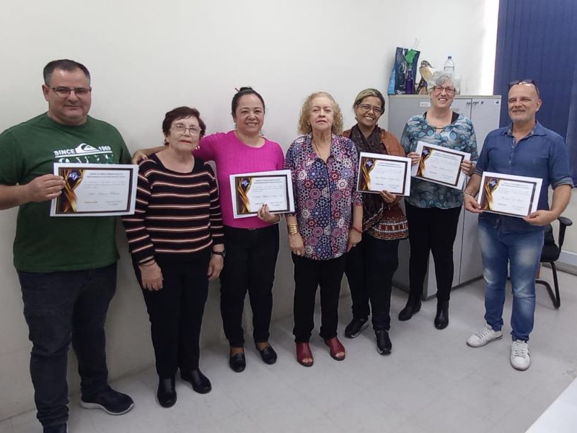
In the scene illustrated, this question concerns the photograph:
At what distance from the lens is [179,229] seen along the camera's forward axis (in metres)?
1.90

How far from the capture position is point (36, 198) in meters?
1.50

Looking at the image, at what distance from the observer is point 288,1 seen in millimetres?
2545

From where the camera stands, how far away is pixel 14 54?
1744mm

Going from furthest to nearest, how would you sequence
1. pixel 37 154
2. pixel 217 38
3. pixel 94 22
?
pixel 217 38 → pixel 94 22 → pixel 37 154

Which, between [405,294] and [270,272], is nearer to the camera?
[270,272]

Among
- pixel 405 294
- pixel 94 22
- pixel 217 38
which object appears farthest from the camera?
pixel 405 294

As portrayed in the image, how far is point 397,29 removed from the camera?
3177 mm

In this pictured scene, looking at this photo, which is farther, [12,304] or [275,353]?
[275,353]

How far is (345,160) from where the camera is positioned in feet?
7.04

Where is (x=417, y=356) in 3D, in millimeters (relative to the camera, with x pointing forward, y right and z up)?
(2486, 753, -817)

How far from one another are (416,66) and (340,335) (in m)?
2.10

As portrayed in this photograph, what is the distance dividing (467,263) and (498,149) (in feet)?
4.68

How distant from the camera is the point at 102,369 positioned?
205 centimetres

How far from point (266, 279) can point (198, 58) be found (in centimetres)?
122

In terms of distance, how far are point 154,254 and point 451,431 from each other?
1542mm

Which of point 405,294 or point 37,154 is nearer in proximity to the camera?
point 37,154

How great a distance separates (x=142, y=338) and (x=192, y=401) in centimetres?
48

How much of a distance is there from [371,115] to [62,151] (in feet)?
4.98

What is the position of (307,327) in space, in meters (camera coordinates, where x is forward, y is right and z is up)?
(2.42, 0.11, -0.63)

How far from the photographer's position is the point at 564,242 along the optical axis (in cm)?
377

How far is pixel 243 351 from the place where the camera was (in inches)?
95.0

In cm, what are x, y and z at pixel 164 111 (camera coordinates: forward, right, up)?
(218, -64, 54)
